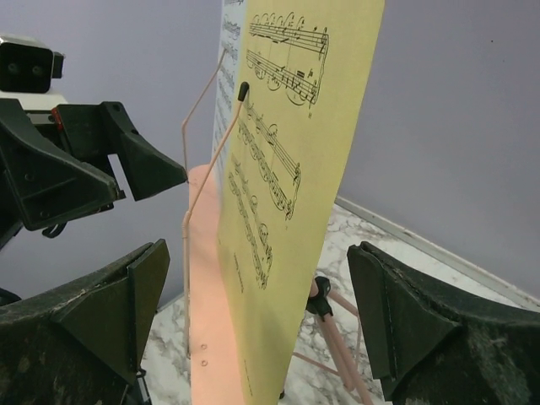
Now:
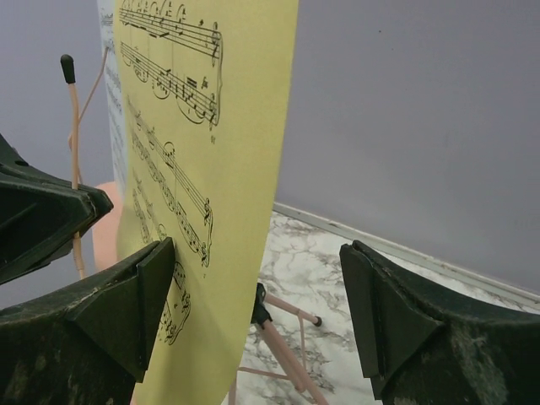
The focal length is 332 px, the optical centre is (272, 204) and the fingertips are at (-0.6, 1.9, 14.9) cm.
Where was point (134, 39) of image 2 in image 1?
[259, 46]
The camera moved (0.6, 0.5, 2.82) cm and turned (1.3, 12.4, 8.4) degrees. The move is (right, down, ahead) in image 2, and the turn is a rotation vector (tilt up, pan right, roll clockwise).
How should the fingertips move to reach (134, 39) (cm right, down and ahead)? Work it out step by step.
Match in image 1: (259, 46)
Lens distortion: small
Without the rotation = (259, 46) rotated by (-1.3, -12.4, -8.4) degrees = (163, 58)
Shift in x = 163 - 134 = 29 px
Pixels from centre = 163 - 272 = -109 px
Depth = (focal length * move right - pixels from centre * move ahead) / shift = (332 * 0.6 - (-109) * 2.82) / 29 = (199.2 - (-307.38)) / 29 = 506.58 / 29 = 17.5 cm
Right of the camera: about -7.3 cm
Down from the camera: about -8.9 cm
From the fingertips = (right, down, depth) - fingertips = (-7.3, -8.9, 17.5) - (-0.6, 1.9, 14.9) = (-6.7, -10.8, 2.6) cm
If I closed now, would that point be between the fingertips? no
